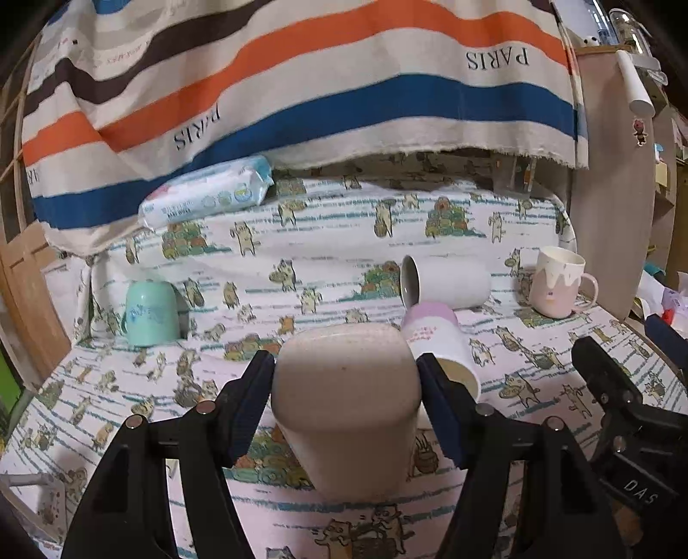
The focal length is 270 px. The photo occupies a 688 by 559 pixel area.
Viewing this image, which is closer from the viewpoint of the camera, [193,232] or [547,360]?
[547,360]

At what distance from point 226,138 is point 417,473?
0.501 meters

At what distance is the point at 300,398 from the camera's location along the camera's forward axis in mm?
90

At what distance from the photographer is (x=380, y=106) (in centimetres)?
30.1

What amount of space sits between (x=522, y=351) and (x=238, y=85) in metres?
0.546

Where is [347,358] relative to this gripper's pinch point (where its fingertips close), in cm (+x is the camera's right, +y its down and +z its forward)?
(0.2, -0.7, -2.9)

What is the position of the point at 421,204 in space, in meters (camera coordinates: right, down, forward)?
(0.114, -0.120, 0.359)

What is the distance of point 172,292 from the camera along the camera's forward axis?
0.344 m

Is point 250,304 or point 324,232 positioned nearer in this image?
point 324,232

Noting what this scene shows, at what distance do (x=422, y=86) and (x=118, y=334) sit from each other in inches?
24.88

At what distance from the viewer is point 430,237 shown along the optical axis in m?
0.383

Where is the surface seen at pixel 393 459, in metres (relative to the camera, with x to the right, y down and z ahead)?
(0.023, 0.079, 0.101)

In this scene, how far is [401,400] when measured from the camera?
0.287 ft

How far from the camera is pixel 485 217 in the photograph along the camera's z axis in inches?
14.79

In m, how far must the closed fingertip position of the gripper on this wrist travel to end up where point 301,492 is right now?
0.121

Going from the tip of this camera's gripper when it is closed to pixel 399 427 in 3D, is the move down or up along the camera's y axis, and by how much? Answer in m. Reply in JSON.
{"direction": "down", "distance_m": 0.017}

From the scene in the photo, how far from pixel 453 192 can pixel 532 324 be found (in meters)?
0.235

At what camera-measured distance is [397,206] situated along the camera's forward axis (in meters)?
0.357

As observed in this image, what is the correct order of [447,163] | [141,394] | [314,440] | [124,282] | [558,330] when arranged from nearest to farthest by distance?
[314,440]
[141,394]
[558,330]
[124,282]
[447,163]

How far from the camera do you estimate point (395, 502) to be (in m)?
0.138

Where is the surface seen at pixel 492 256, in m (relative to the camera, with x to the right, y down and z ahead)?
(0.257, -0.053, 0.402)

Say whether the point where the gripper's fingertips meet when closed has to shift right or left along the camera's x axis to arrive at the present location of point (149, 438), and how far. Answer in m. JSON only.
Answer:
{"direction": "left", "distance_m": 0.061}

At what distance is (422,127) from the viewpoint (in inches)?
11.31

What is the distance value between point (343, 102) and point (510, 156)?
0.285 metres

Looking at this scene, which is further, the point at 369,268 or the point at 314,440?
the point at 369,268

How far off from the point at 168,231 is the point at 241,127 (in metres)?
0.199

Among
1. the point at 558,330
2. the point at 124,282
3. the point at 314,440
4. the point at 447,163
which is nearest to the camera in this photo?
the point at 314,440
